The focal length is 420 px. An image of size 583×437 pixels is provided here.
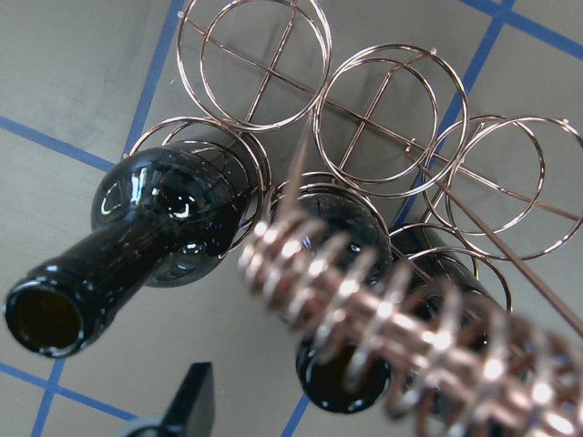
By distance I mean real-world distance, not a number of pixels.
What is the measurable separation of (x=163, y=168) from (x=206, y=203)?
0.03m

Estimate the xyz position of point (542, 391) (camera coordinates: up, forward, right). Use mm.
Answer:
(-48, 114, 67)

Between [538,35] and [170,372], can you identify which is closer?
[538,35]

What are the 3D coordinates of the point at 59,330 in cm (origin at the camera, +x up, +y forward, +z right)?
(-3.4, 12.5, -7.1)

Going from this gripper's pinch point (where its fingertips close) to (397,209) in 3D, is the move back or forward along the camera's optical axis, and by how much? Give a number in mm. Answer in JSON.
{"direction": "forward", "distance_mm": 206}

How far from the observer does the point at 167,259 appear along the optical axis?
0.573 ft

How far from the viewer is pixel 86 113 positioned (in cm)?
35.7

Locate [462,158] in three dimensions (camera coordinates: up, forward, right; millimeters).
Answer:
(47, 350, 137)

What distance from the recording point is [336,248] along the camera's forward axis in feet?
0.55

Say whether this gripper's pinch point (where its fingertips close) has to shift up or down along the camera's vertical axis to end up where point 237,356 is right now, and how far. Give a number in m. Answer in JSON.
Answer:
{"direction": "down", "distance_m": 0.076}

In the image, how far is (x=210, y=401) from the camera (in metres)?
0.14

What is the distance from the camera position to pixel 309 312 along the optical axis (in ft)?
0.45

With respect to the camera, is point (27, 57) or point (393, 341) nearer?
point (393, 341)

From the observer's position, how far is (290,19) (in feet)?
1.09

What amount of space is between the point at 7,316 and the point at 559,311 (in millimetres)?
422

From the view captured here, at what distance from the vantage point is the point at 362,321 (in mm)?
132

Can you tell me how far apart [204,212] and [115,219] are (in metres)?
0.04

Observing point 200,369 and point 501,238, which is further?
point 501,238

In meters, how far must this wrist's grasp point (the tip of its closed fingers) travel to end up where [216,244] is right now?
0.08

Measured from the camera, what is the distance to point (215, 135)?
34.5cm

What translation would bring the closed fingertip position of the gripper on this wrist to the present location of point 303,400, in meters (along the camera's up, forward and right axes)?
(-0.123, 0.257, -0.004)

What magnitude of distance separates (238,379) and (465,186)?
0.28 m

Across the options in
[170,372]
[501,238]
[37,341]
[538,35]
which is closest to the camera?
[37,341]

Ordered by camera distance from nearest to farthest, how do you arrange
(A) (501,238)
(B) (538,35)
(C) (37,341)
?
(C) (37,341) → (B) (538,35) → (A) (501,238)

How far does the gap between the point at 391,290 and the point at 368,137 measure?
0.20 m

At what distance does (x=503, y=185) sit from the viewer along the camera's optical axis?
358 mm

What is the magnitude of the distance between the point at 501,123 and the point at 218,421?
386mm
